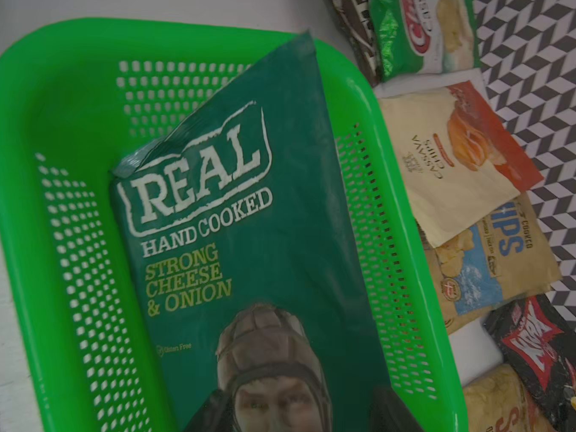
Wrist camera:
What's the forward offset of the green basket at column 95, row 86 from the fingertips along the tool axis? 14.1 cm in the pointing direction.
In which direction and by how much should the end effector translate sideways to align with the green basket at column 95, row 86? 12.4 cm to the left to line up with the green basket at column 95, row 86.
